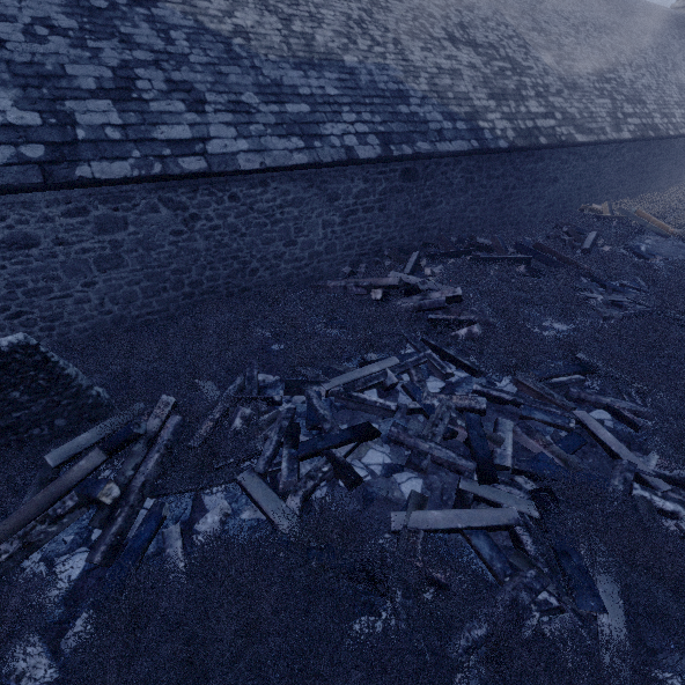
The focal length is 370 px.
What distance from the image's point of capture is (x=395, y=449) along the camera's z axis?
4.86 m

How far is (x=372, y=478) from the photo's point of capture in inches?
175

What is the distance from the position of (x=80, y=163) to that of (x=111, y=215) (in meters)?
0.81

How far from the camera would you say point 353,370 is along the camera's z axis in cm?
597

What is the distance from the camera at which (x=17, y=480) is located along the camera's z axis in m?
4.08

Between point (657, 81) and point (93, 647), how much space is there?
2685cm

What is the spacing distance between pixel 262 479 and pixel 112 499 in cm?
149

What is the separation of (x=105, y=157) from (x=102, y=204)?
2.28ft

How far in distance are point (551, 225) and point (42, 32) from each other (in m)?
13.9

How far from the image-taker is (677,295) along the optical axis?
8.05 meters

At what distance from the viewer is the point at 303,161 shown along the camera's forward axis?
722 cm

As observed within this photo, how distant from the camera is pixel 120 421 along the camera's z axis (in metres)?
4.81

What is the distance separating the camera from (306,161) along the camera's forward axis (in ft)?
23.8

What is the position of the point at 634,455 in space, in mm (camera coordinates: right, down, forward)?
(3627, 1394, 4578)

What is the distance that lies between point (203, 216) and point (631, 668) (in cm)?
787

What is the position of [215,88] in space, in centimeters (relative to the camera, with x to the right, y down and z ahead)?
(-238, -479, 693)

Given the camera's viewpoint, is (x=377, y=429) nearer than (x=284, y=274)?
Yes

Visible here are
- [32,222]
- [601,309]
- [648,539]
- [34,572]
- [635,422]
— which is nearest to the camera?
[34,572]

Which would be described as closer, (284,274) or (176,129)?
(176,129)

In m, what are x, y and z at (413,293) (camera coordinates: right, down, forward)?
(1.52, -1.06, 7.84)

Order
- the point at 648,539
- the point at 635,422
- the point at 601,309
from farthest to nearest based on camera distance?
the point at 601,309 → the point at 635,422 → the point at 648,539

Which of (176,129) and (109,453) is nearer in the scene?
(109,453)

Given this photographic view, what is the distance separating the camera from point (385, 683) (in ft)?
9.12
